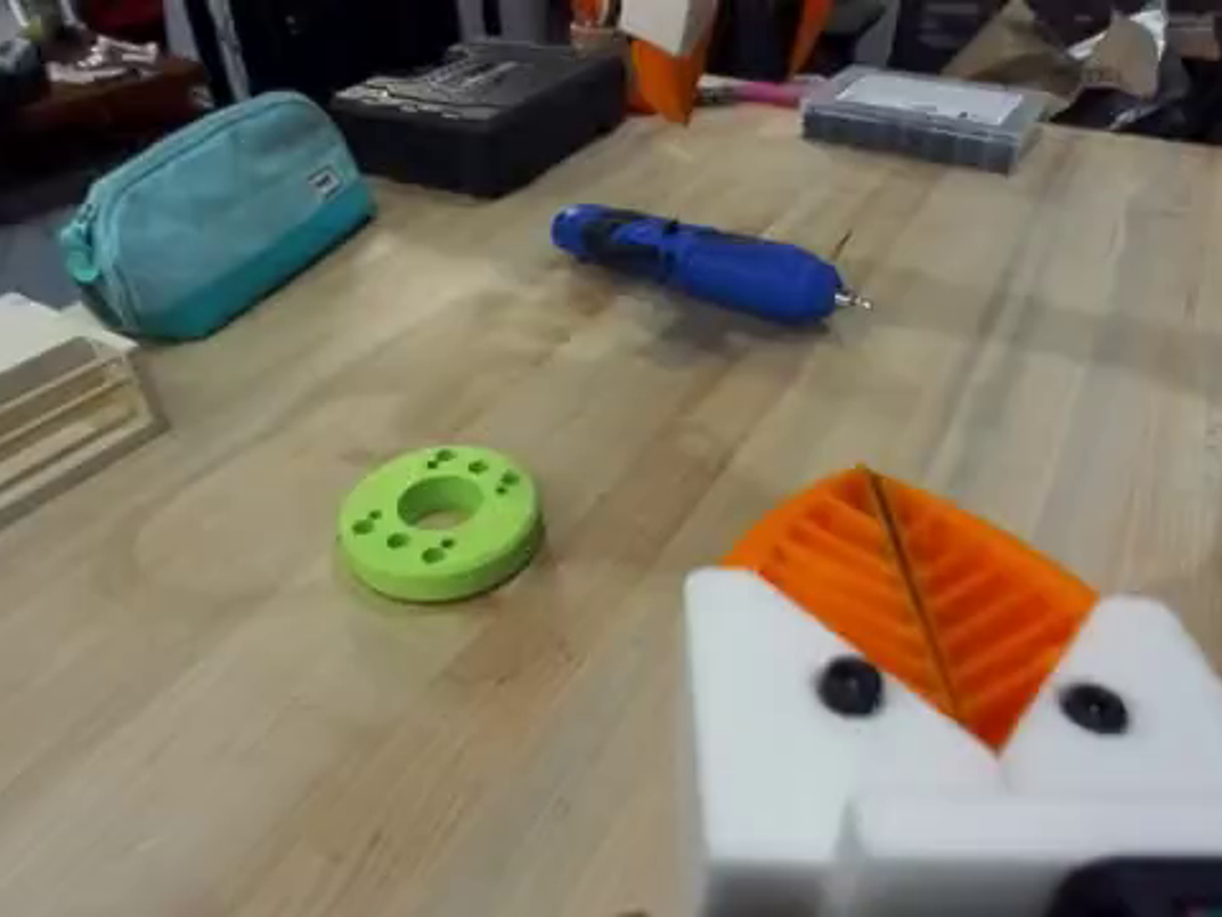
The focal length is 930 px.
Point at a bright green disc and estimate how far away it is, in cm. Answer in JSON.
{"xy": [439, 513], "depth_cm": 43.7}
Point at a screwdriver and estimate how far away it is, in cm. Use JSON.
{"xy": [762, 278], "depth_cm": 55.6}
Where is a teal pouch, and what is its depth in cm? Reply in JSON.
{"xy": [202, 225], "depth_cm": 57.1}
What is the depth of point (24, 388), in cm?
45.4
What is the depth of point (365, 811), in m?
0.318
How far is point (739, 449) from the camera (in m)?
0.480
